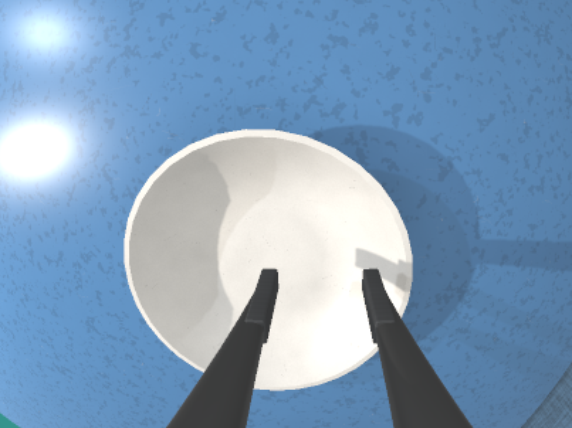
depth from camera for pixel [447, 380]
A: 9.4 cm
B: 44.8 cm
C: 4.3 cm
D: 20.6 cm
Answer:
D
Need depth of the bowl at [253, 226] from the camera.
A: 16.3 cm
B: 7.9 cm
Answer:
A
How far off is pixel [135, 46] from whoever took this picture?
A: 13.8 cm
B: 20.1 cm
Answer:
A
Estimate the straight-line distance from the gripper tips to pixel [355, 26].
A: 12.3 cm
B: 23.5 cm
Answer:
A
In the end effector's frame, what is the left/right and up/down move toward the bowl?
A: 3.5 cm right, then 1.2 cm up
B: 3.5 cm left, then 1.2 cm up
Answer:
B
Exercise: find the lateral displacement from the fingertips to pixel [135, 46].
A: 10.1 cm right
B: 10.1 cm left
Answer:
B
